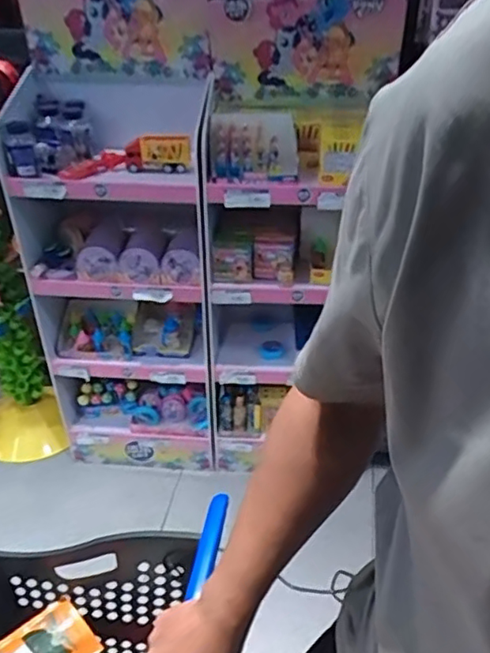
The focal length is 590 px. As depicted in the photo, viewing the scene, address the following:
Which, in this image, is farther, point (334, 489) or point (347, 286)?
point (334, 489)

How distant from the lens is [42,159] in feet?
4.347

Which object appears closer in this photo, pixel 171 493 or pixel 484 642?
pixel 484 642

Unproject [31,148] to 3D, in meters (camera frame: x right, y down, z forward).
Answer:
(-0.453, -0.375, 1.296)

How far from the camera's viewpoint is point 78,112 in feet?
4.551

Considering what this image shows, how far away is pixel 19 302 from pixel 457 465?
5.207ft

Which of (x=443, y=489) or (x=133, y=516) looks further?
(x=133, y=516)

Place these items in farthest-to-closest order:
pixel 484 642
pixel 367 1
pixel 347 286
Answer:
pixel 367 1 → pixel 347 286 → pixel 484 642

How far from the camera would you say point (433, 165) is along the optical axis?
0.247 m

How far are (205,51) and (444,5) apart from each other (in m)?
0.505

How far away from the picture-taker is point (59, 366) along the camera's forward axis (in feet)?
5.290

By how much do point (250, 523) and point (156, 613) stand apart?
2.052 ft

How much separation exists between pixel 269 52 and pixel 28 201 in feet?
2.019

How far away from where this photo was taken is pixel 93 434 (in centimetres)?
175.6

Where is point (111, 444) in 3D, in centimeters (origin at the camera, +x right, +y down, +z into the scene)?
(-39.9, 35.5, 175.0)

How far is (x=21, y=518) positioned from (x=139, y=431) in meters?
0.401

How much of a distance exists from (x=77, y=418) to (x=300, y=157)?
99.3 centimetres

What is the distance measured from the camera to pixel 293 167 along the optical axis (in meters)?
1.329

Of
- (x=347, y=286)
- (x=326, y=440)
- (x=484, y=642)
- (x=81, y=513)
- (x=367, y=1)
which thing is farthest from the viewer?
(x=81, y=513)

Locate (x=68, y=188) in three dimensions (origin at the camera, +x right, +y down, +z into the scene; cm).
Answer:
(-38.0, -29.5, 130.6)

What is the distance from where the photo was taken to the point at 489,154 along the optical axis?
23.5cm

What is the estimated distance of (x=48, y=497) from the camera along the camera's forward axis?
165.9cm

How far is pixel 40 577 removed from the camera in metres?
1.034
